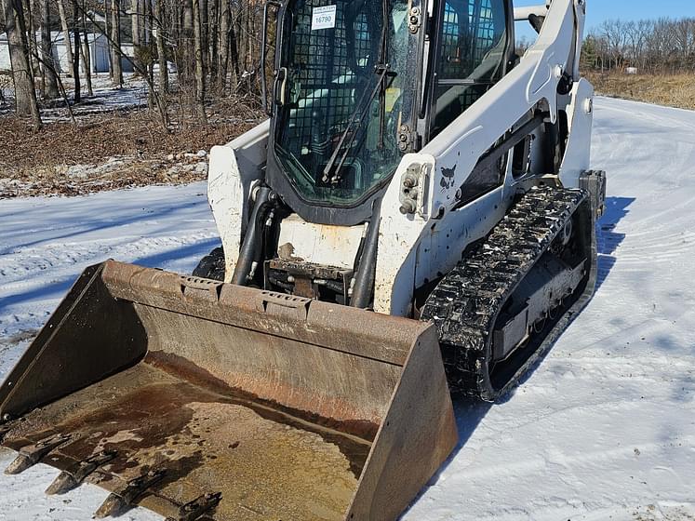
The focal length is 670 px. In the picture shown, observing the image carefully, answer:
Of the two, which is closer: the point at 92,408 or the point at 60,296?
the point at 92,408

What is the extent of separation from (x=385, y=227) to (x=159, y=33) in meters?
12.4

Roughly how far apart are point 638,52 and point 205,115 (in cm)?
3847

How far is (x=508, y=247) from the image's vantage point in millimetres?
3660

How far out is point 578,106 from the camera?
5.01m

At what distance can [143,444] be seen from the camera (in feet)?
10.3

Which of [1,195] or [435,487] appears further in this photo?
[1,195]

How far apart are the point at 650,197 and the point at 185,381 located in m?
6.67

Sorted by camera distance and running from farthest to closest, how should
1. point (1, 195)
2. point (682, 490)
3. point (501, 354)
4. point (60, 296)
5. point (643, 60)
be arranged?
point (643, 60)
point (1, 195)
point (60, 296)
point (501, 354)
point (682, 490)

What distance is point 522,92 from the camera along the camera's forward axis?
157 inches

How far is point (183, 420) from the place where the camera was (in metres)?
3.33

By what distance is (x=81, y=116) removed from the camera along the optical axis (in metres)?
18.1

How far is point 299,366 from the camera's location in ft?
11.0

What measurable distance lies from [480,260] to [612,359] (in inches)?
45.7

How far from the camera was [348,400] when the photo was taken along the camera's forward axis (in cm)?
322

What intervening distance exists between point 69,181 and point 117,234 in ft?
14.6

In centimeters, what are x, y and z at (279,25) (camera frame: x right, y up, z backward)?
(-41, 142, -399)

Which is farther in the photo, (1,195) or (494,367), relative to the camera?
(1,195)

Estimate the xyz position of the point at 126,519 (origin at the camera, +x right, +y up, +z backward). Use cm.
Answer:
(-88, -102, -267)

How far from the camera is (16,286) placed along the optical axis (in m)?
5.34

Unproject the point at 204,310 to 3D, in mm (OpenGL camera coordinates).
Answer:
(-728, -252, -3400)

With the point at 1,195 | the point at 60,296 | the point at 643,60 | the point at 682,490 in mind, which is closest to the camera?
the point at 682,490

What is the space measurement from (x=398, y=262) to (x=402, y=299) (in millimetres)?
216
